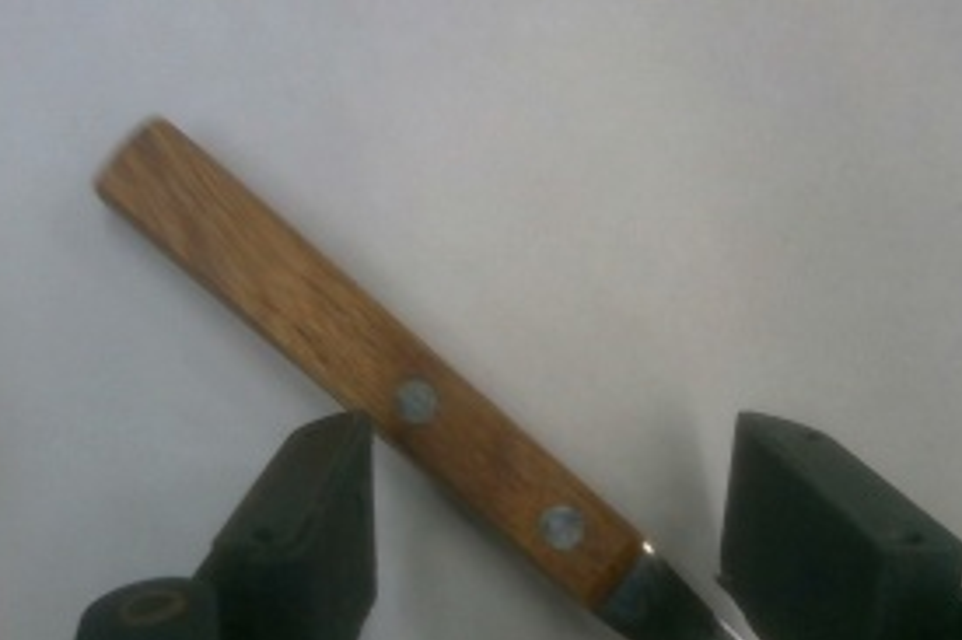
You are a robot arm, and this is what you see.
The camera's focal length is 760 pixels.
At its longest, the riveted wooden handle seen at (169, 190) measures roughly 9.6 cm.
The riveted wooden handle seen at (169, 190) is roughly 1.4 cm across.
